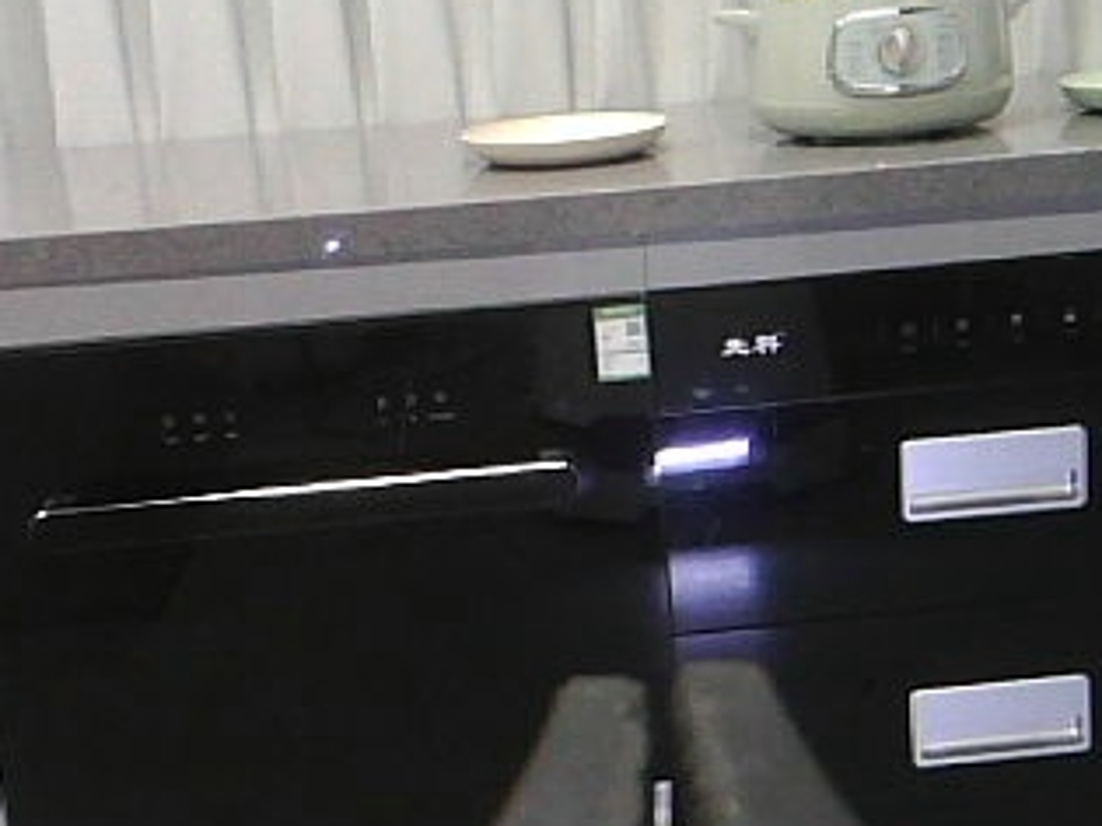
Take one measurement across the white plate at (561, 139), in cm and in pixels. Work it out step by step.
True size ≈ 17.1 cm
Opposite edges: (470, 146), (659, 132)
Size in the image = sqrt((659 - 470)^2 + (146 - 132)^2) = 190 px
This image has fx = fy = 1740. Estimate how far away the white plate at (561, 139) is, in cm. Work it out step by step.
Distance from the camera = focal length * true size / size in the image = 1740 * 17.1 / 190 = 156.6 cm
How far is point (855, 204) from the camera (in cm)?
144.2
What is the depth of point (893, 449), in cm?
151.0
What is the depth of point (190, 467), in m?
1.452
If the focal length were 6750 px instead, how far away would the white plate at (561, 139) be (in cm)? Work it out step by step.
Distance from the camera = focal length * true size / size in the image = 6750 * 17.1 / 190 = 607.5 cm
